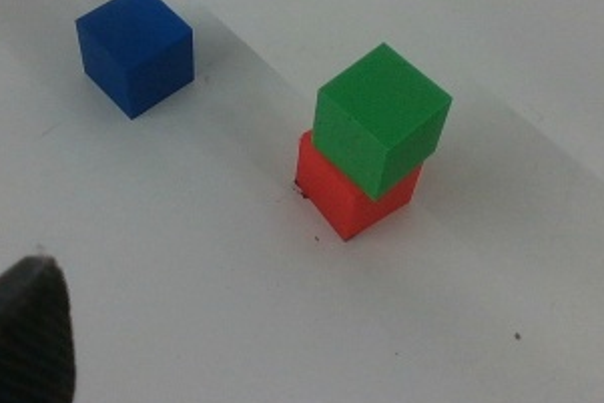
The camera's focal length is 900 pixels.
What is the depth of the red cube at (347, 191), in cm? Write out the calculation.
Real size ≈ 6.1 cm
Edges: (297, 175), (396, 208)
Size in the image = √((396 − 297)² + (208 − 175)²) = 104 px
Depth = focal length × real size ÷ size in the image = 900 × 6.1 ÷ 104 = 52.8 cm
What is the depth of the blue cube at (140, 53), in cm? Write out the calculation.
Real size ≈ 6.8 cm
Edges: (107, 2), (167, 94)
Size in the image = √((167 − 107)² + (94 − 2)²) = 110 px
Depth = focal length × real size ÷ size in the image = 900 × 6.8 ÷ 110 = 55.6 cm
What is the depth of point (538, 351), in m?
0.498
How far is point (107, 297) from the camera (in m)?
0.491
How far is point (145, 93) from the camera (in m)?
0.555
